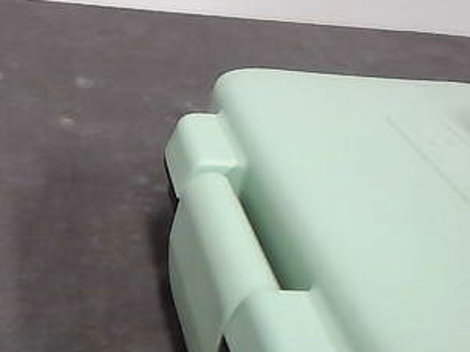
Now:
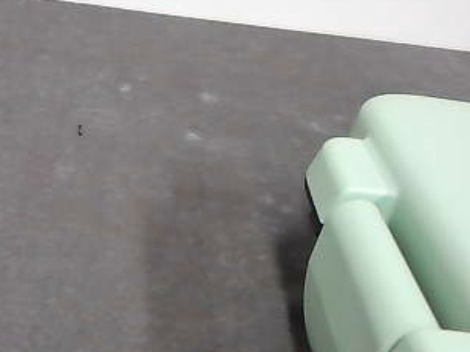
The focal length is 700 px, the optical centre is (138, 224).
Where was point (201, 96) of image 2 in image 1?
[76, 81]
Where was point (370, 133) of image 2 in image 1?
[222, 107]
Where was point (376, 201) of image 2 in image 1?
[226, 173]
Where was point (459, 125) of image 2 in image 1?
[306, 95]
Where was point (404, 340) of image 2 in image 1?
[244, 304]
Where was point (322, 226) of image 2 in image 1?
[178, 200]
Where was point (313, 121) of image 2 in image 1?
[187, 100]
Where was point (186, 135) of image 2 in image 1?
[60, 120]
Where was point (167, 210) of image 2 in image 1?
[39, 197]
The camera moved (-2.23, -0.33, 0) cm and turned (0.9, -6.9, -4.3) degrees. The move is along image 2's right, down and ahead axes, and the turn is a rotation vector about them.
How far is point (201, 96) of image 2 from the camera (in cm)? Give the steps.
Same point in image 1: (76, 81)
Lens distortion: small
With the camera's turn undone = (76, 81) rotated by (-0.9, 6.9, 4.3) degrees = (171, 92)
Parallax in x = 171 - 201 = -30 px
Pixels from centre = 171 - 138 = 33 px
Depth = (focal length × move right - pixels from centre × move ahead) / parallax = (700 × (-2.23) - 33 × 0) / (-30) = (-1561 - 0) / (-30) = -1561 / (-30) = 52.0 cm
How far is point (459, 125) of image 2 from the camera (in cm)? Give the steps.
Same point in image 1: (306, 95)
Lens distortion: small
With the camera's turn undone = (306, 95) rotated by (-0.9, 6.9, 4.3) degrees = (407, 118)
Parallax in x = 407 - 459 = -52 px
Pixels from centre = 407 - 138 = 269 px
Depth = (focal length × move right - pixels from centre × move ahead) / parallax = (700 × (-2.23) - 269 × 0) / (-52) = (-1561 - 0) / (-52) = -1561 / (-52) = 30.0 cm
